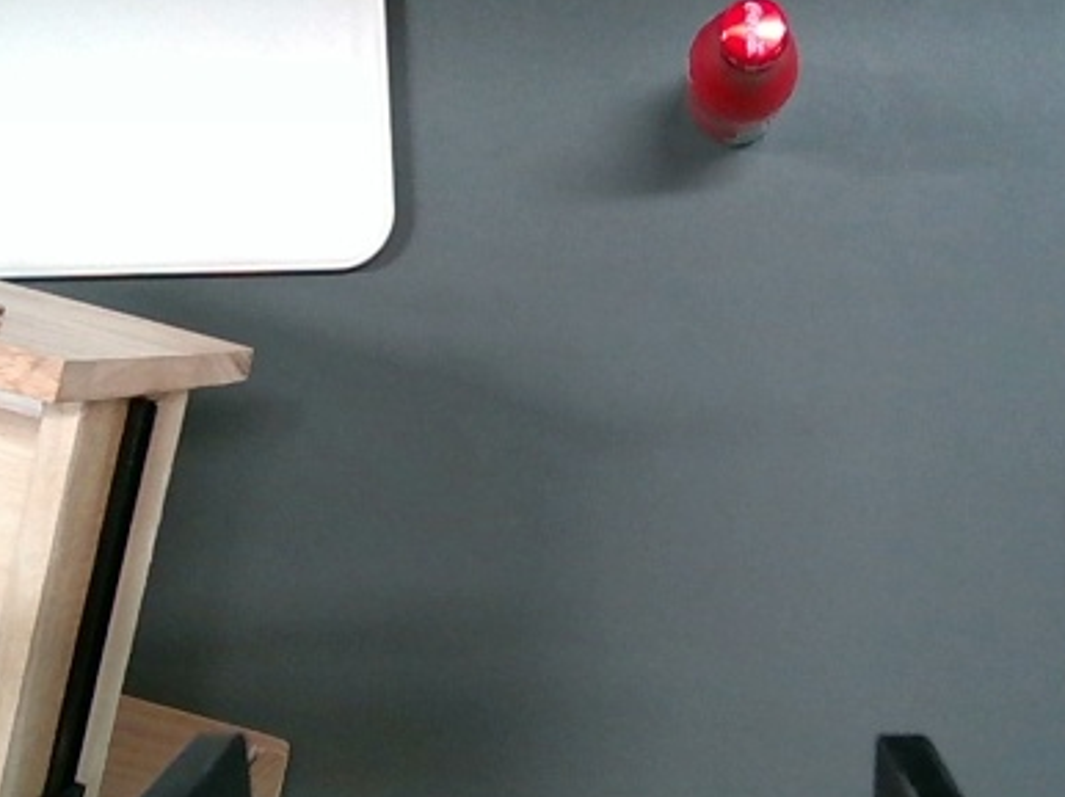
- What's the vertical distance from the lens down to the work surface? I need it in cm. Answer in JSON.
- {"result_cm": 62.6}
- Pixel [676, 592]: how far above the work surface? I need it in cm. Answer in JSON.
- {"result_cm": 0.0}
